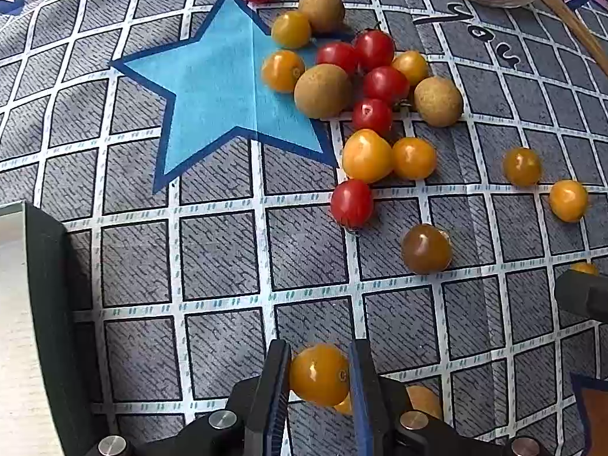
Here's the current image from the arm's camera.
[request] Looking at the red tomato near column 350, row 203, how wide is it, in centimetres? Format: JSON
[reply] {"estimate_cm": 1.9}
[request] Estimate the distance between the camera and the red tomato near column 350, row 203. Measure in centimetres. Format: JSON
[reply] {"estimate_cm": 15.4}
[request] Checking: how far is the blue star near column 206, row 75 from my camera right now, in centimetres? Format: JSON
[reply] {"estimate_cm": 17.1}
